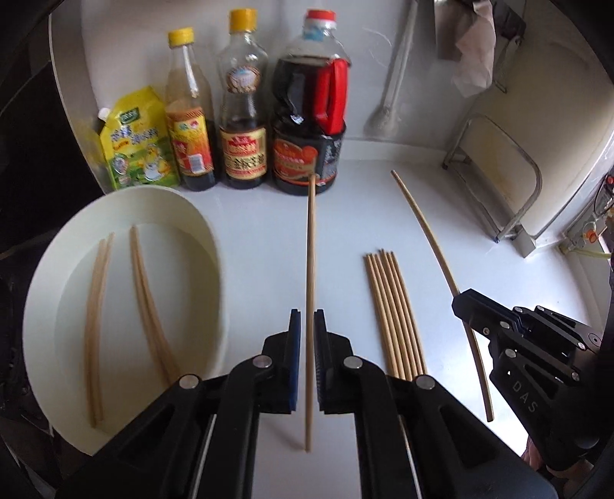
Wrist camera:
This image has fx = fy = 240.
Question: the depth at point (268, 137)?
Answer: Around 0.293 m.

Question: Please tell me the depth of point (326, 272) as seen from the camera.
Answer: Around 0.276 m.

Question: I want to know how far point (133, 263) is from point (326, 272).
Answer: Around 0.236 m.

